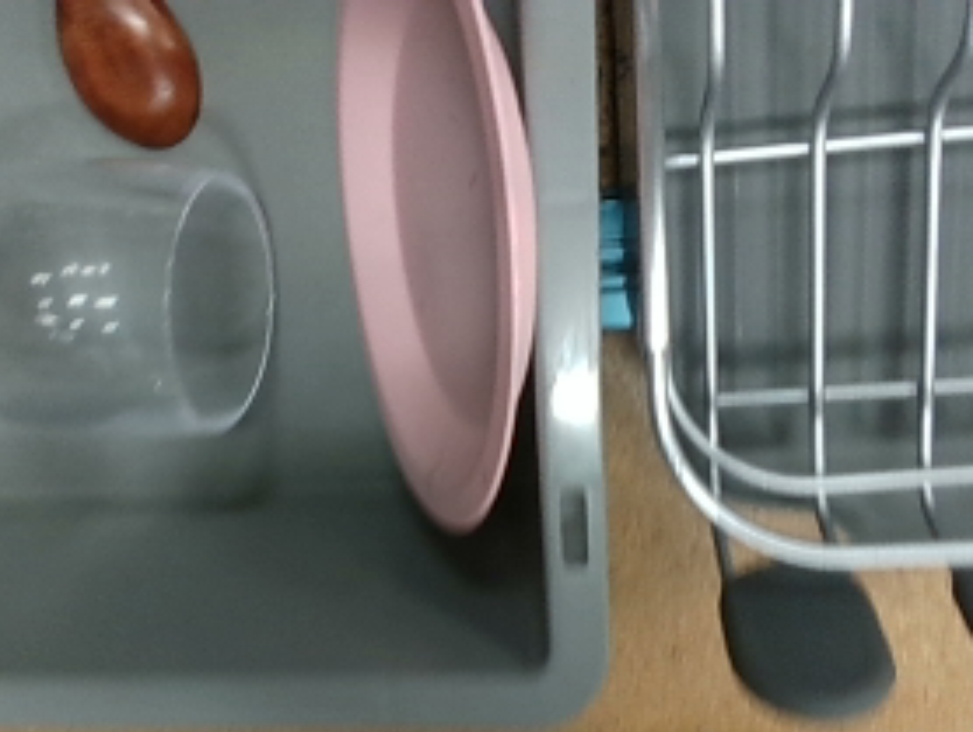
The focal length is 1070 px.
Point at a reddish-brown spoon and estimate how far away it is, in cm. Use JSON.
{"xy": [127, 64], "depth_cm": 35.0}
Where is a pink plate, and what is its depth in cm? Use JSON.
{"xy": [442, 246], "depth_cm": 31.4}
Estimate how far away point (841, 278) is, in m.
0.333
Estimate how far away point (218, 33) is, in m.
0.356
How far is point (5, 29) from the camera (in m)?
0.365
